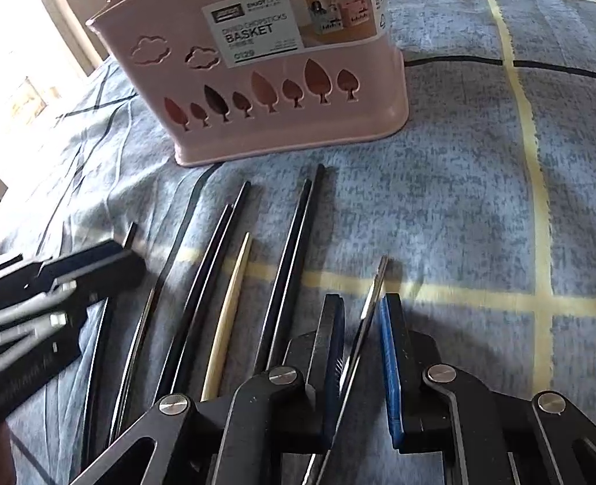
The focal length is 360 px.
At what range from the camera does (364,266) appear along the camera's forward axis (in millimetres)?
137

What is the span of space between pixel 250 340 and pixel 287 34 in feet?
0.419

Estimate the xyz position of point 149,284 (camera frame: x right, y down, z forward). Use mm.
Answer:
(-77, 22, 172)

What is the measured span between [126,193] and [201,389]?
0.142 m

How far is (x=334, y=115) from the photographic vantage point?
0.171 meters

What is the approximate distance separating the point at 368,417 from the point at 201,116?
168 millimetres

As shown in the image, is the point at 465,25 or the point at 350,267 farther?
the point at 465,25

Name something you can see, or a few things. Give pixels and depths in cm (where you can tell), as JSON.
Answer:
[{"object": "pink chopstick basket", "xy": [271, 60], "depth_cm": 14.8}, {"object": "metal chopstick", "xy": [372, 297]}]

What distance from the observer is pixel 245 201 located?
17.7cm

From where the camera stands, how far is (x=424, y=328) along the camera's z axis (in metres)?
0.116

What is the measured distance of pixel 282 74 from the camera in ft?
0.506

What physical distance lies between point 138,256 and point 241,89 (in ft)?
0.330

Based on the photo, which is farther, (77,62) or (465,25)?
(77,62)

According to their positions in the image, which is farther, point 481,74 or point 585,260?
point 481,74

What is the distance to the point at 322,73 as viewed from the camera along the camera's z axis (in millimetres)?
151

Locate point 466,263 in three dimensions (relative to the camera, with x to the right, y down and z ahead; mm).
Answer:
(62, 9, 121)

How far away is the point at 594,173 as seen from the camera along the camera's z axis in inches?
4.53

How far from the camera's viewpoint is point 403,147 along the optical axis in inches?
6.30
